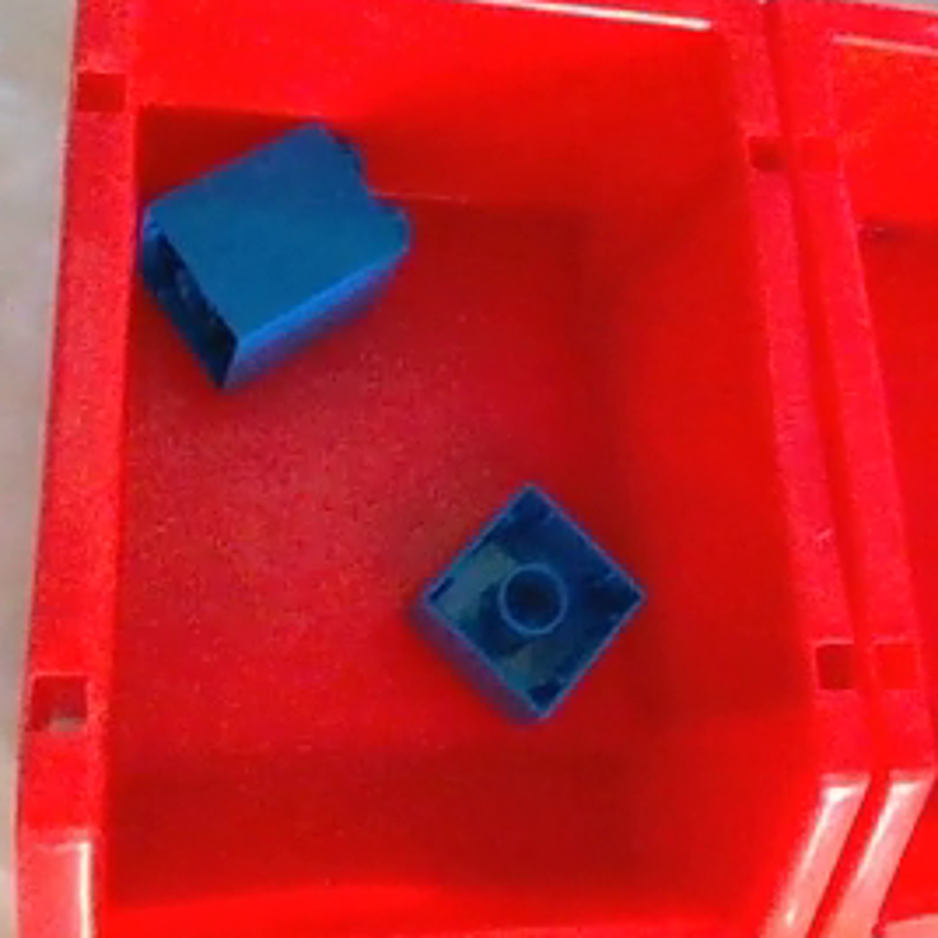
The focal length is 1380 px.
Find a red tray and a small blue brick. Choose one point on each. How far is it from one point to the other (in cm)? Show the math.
Red tray: pixel (299, 859), depth: about 24.9 cm
Small blue brick: pixel (260, 253), depth: about 25.4 cm
Offset across the image: about 11.0 cm
Depth offset = 25.4 - 24.9 = 0.5 cm
Total distance = sqrt(offset across the image^2 + depth offset^2) = sqrt(11.0^2 + 0.5^2) = 11.0 cm
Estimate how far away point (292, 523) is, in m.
0.270
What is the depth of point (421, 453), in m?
0.283
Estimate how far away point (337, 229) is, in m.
0.260
